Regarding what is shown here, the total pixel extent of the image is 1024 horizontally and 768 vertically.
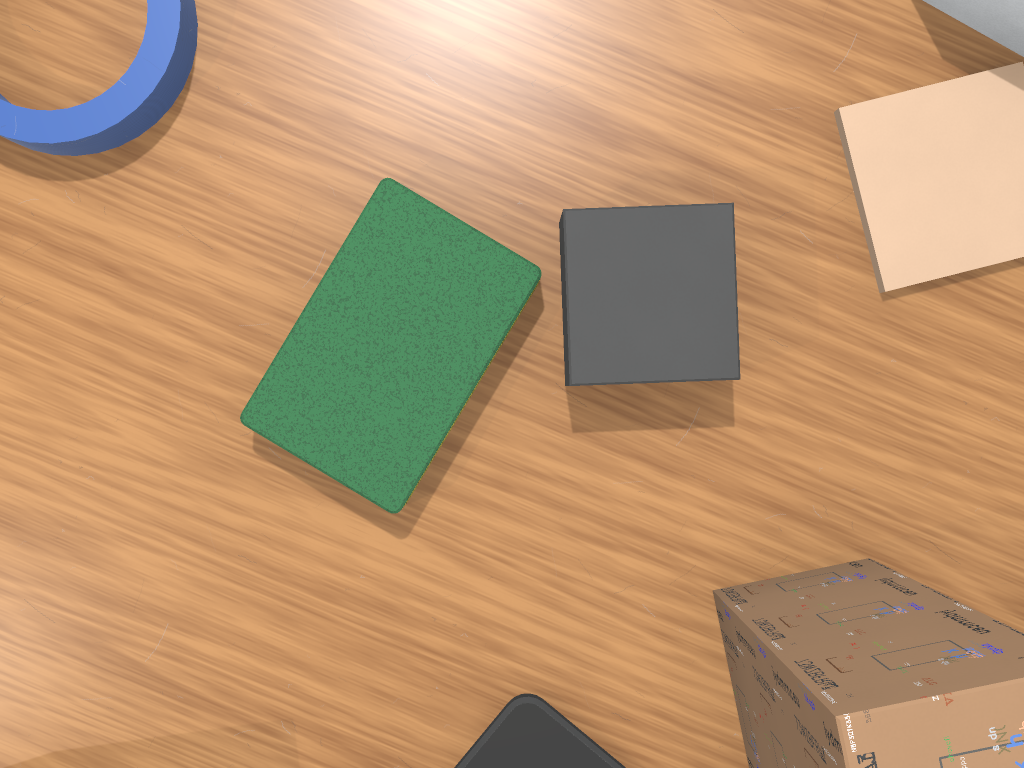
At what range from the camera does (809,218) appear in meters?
0.459

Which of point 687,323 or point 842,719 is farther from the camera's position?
point 687,323

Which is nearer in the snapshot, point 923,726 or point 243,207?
point 923,726

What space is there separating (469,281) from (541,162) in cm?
6.2

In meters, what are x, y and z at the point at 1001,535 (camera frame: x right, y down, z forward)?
(0.194, 0.060, 0.459)

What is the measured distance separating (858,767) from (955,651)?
0.174 ft

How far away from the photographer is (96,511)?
45.9 centimetres

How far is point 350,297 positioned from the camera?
434mm

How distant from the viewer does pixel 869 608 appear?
0.381 meters

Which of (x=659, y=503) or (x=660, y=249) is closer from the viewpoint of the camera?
(x=660, y=249)

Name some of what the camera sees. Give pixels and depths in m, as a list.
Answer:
- tile [939, 175]: 0.452 m

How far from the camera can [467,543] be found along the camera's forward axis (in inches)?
18.08

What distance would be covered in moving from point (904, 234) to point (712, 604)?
164 mm

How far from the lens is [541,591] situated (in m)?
0.459

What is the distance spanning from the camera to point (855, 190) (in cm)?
45.7

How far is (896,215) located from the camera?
17.80 inches

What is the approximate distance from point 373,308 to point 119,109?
0.399 ft

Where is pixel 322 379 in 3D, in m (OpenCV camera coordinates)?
(-0.071, -0.002, 0.434)
